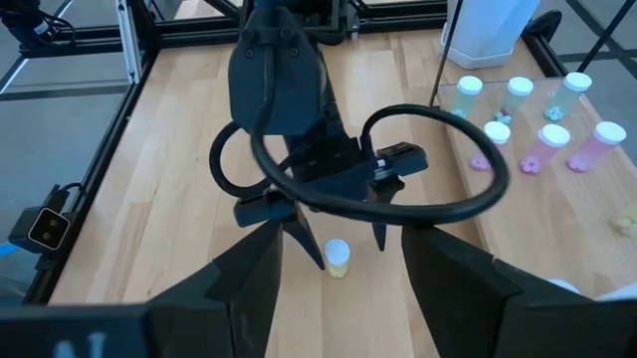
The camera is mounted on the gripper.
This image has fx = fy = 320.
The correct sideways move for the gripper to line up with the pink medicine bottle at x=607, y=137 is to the right.
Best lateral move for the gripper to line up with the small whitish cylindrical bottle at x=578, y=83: right.
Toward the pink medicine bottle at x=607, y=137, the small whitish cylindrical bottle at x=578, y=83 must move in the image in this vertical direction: down.
